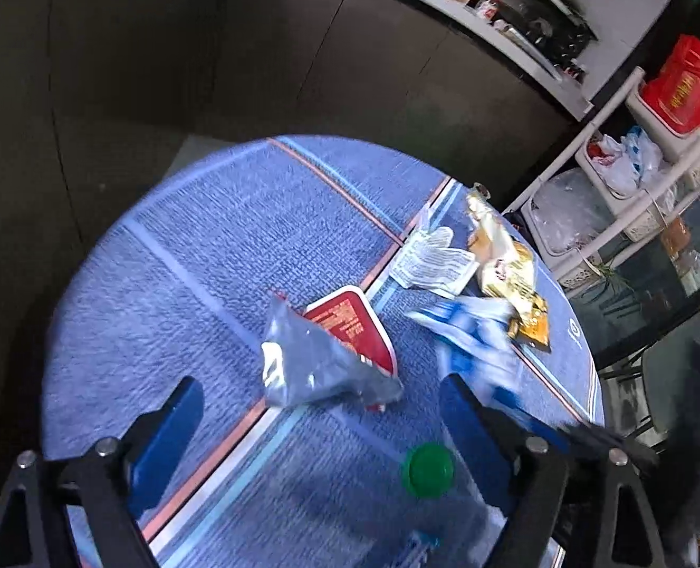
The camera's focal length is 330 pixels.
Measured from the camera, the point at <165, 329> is 6.2 inches away.
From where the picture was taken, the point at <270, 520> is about 5.1 inches away.
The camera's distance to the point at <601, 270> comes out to 31.5 inches.
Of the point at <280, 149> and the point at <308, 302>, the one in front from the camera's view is the point at <308, 302>.
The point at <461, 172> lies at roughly 45.8 inches from the camera.
